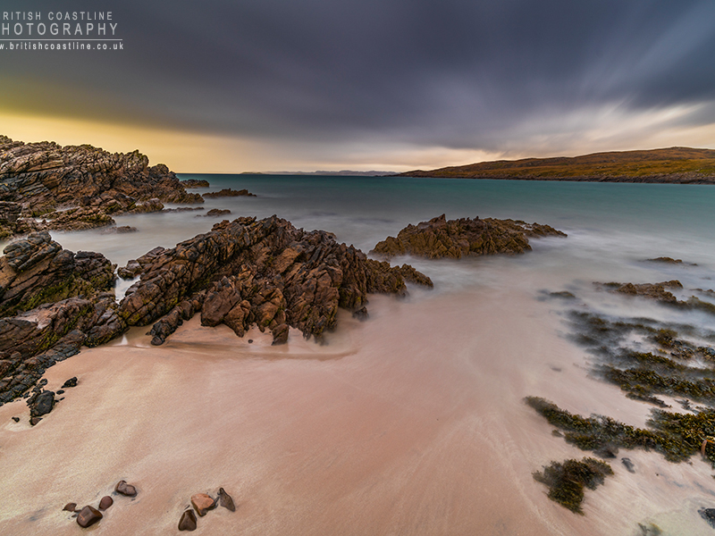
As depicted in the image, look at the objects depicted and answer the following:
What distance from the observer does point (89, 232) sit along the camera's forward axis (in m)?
19.1

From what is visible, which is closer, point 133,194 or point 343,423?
point 343,423

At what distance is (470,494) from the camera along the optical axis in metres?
3.96

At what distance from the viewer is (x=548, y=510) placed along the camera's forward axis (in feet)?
12.4

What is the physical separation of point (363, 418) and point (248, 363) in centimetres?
291

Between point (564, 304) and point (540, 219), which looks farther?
point (540, 219)

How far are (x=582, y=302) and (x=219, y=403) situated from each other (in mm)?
11831

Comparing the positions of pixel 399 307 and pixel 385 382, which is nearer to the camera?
pixel 385 382

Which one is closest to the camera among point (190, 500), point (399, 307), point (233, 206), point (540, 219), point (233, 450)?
point (190, 500)

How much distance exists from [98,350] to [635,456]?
10.4 meters

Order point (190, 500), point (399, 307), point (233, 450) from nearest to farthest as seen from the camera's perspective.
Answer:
point (190, 500)
point (233, 450)
point (399, 307)

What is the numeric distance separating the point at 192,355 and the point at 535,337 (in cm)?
898

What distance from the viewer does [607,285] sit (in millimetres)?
11759

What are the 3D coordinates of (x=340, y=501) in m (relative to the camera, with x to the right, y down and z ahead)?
(-0.24, 3.14, 3.76)

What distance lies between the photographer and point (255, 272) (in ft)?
29.0

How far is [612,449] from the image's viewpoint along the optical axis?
463 centimetres

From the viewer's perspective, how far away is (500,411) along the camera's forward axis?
5.44 metres

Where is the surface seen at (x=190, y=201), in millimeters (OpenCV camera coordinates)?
(-23781, -9448, 39421)

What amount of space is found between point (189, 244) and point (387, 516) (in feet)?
29.7

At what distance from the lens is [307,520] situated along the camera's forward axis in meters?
3.55

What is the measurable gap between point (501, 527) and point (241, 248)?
960 cm

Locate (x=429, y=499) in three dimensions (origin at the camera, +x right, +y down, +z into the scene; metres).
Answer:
(0.98, 3.18, 3.86)

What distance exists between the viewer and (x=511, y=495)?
3974 mm
